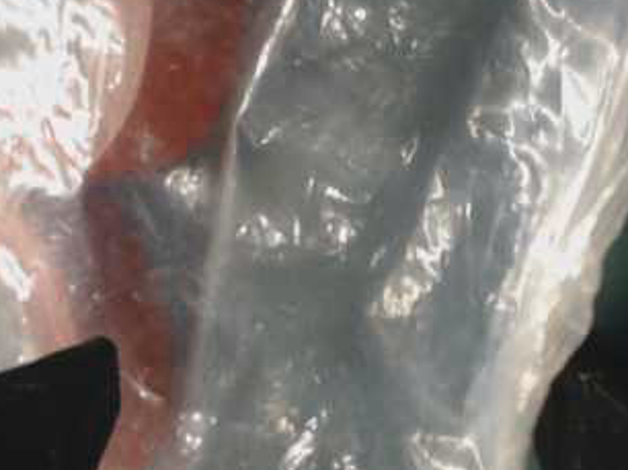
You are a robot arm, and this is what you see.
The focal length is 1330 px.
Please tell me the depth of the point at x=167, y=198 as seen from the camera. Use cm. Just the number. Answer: 19.1
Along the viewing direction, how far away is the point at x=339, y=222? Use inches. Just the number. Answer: 6.8
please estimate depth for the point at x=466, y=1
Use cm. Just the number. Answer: 15.6
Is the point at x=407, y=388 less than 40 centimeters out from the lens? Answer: yes
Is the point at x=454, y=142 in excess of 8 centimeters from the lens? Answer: yes
